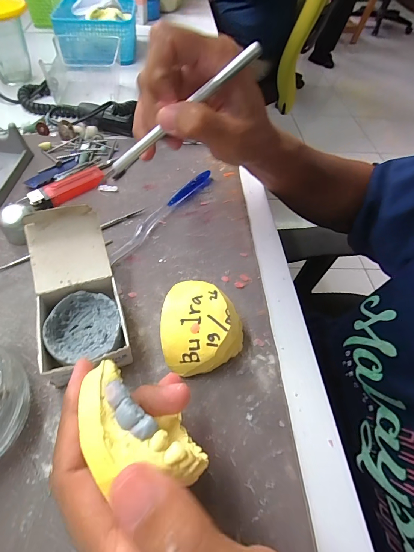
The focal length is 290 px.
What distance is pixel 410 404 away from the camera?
22.3cm

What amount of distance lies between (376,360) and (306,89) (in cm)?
231.1

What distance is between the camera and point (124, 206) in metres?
0.284

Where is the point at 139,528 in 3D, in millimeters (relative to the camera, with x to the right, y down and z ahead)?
(-21, 74, 94)

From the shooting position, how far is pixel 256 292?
25.9 cm

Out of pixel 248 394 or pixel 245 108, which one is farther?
pixel 248 394

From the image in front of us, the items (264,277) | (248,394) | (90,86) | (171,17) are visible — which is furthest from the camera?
(171,17)

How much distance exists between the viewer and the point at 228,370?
222 mm

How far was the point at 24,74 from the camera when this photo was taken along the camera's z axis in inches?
14.95

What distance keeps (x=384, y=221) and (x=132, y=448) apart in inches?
12.88

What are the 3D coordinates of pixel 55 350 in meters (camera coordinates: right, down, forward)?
(-0.097, 0.046, 0.179)

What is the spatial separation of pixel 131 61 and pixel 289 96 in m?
0.954

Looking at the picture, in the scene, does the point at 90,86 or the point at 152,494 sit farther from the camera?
the point at 90,86

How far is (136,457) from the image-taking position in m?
0.115

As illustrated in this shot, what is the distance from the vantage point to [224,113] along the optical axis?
0.604ft

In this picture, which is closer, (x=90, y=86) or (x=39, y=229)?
(x=39, y=229)

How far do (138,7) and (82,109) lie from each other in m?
0.390

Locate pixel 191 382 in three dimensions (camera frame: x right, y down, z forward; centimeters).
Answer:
(-1.4, 7.1, 21.2)

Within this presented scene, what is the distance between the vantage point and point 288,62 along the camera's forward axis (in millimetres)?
1051

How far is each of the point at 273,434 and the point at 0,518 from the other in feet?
0.532

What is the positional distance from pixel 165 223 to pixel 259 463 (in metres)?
0.198

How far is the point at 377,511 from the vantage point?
0.795 ft

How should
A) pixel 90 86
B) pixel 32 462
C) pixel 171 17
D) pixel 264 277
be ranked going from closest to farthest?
pixel 32 462 < pixel 264 277 < pixel 90 86 < pixel 171 17
